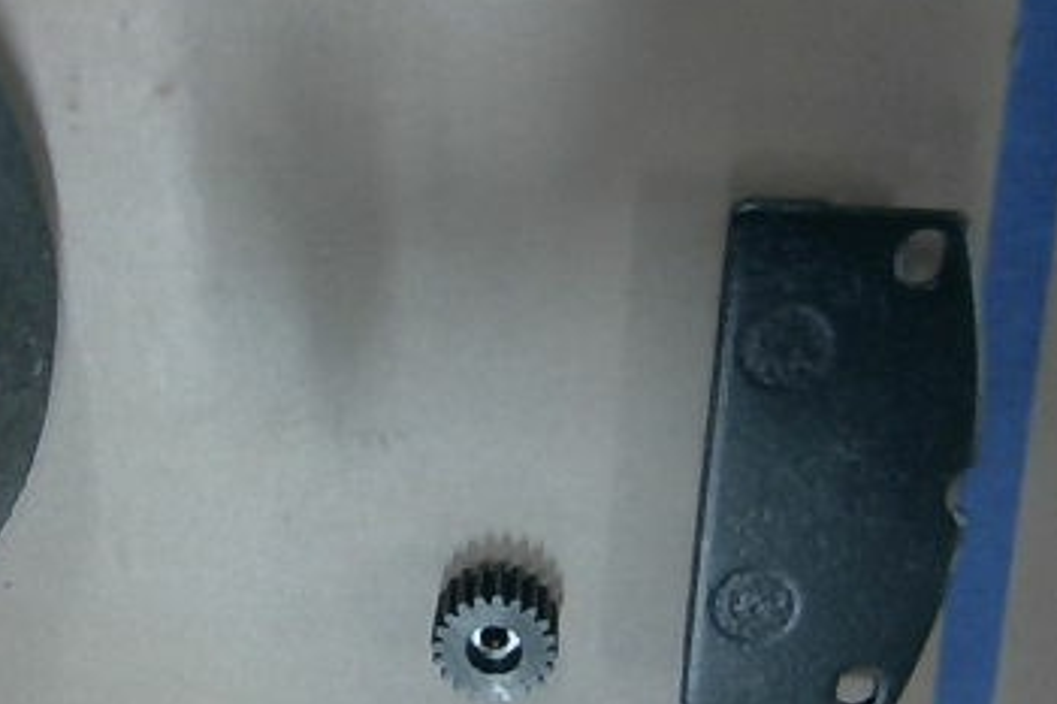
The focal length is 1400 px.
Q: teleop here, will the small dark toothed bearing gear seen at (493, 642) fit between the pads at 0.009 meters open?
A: No
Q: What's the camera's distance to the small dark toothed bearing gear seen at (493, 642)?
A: 0.241 meters
